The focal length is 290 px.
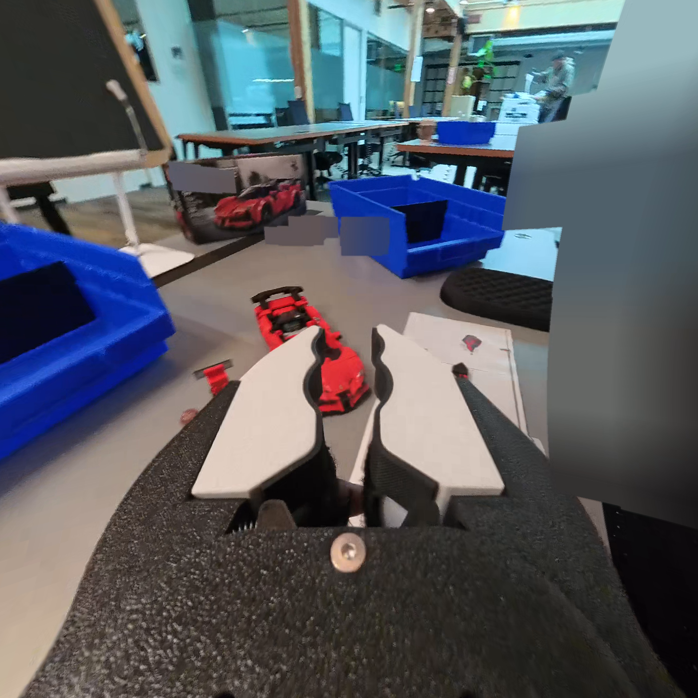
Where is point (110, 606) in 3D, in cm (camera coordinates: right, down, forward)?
(-3.8, 4.2, 4.7)

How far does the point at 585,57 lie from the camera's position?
192.88 inches

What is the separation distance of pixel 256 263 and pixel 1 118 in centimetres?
31.8

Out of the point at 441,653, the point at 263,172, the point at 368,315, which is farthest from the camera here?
the point at 263,172

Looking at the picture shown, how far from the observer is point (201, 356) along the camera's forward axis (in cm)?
32.4

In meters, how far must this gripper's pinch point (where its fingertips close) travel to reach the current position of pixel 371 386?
0.154

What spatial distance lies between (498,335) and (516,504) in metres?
0.340

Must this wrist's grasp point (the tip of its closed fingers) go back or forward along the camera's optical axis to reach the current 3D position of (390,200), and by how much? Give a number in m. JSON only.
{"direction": "forward", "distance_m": 0.539}

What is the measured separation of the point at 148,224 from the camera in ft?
9.638

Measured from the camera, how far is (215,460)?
70 mm

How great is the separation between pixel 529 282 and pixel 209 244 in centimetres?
59.1

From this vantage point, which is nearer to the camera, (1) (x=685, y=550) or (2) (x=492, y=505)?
(2) (x=492, y=505)

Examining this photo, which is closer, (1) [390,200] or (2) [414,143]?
(1) [390,200]

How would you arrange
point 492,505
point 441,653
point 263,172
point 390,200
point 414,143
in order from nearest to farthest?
point 441,653 < point 492,505 < point 263,172 < point 390,200 < point 414,143

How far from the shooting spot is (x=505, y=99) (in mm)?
3999

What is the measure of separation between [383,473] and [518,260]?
1.972ft

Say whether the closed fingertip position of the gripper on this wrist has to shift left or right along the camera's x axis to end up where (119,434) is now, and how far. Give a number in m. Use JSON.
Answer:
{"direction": "left", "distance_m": 0.191}

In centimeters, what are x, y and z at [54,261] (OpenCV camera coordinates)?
(-33.7, -10.0, 33.5)

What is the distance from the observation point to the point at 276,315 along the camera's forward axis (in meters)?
0.342

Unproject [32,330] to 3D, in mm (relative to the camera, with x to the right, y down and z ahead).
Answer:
(-336, -20, 311)

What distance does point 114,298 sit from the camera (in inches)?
12.19

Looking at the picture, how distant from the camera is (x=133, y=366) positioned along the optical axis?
0.282m

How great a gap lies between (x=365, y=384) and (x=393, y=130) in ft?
17.297

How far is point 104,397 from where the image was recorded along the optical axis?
10.88 inches

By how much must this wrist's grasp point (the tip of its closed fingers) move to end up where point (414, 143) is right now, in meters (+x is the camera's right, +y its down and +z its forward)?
(0.384, -1.202, 1.577)

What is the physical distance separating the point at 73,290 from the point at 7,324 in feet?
0.210

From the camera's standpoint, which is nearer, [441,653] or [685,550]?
[441,653]
